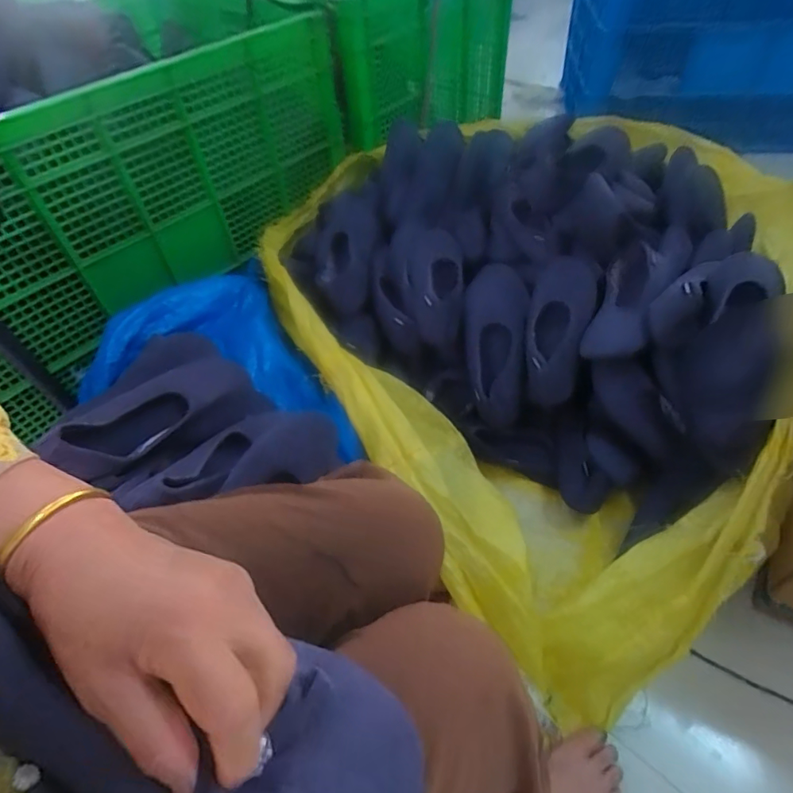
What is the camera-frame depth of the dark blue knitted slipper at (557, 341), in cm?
80.6
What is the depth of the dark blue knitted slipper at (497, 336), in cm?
84.5
